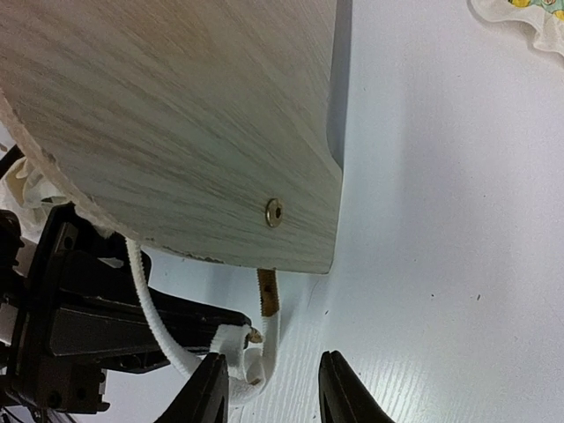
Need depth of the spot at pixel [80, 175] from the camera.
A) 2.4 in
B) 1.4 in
A

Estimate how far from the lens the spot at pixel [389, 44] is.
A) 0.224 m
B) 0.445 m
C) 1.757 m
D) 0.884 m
A

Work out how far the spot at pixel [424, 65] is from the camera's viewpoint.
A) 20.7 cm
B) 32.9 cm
A

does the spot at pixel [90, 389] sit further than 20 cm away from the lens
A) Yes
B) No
B

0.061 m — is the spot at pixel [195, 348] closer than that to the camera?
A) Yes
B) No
B

